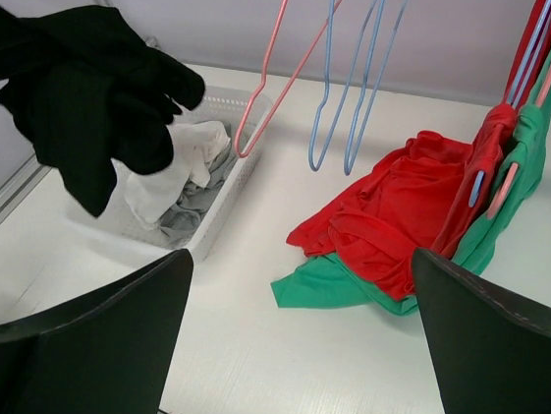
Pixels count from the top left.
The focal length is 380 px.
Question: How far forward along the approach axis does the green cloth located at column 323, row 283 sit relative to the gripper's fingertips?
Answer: roughly 0.198 metres

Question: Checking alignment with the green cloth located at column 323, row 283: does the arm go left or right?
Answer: right

